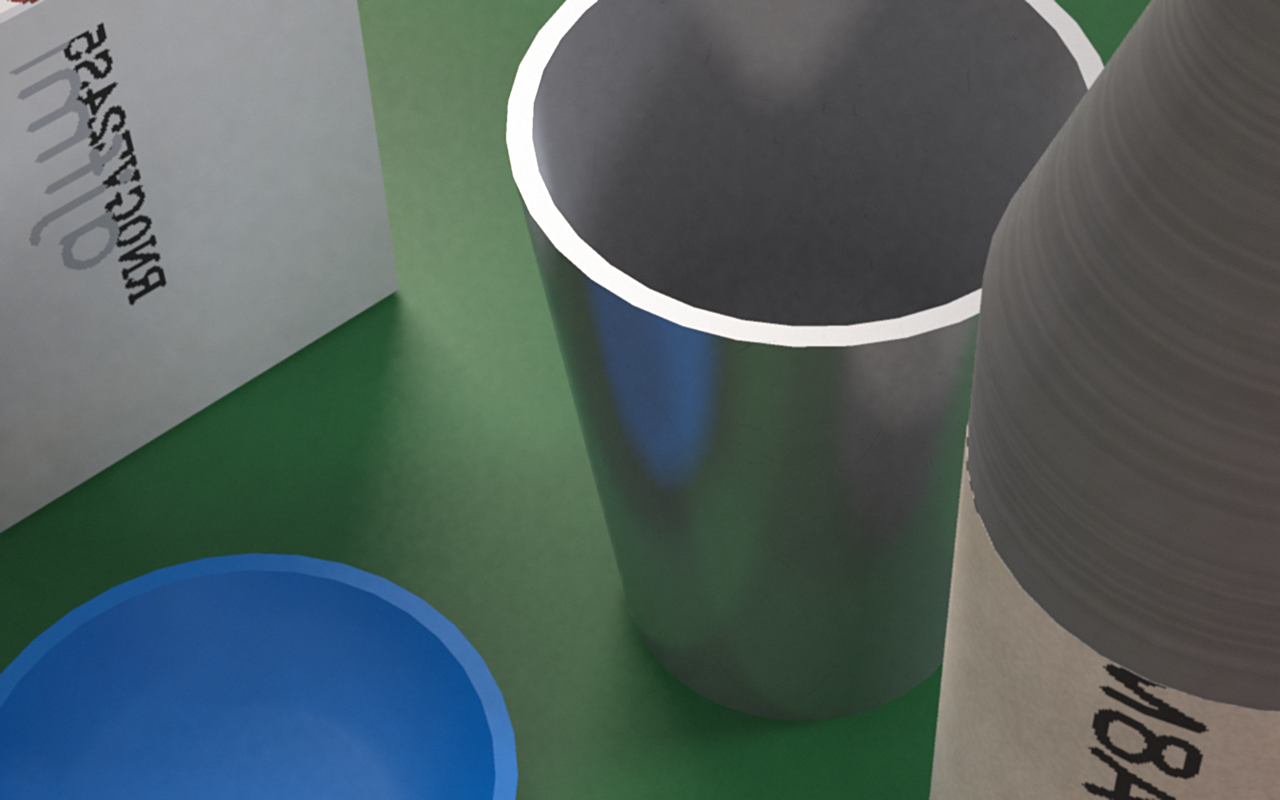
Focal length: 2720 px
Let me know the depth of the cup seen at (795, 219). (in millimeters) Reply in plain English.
About 389mm.
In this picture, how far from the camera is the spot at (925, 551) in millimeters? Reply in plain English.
The depth is 357mm.
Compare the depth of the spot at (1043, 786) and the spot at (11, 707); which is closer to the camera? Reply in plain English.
The spot at (1043, 786) is closer.
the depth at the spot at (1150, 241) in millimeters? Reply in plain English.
It's 230mm away.
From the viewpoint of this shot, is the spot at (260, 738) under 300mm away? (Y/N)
N
